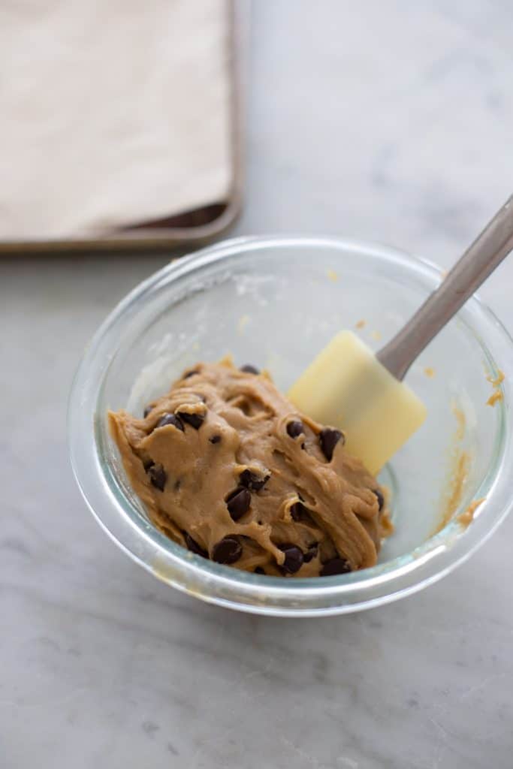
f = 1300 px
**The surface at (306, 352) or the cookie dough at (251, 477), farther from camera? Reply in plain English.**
The surface at (306, 352) sits farther back.

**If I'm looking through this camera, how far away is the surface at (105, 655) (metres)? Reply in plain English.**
I'd estimate 0.581 m.

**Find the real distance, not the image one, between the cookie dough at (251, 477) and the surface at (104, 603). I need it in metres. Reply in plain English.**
The distance is about 0.100 m.

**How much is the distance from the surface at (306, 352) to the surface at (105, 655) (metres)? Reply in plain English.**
Estimated: 0.187 m.

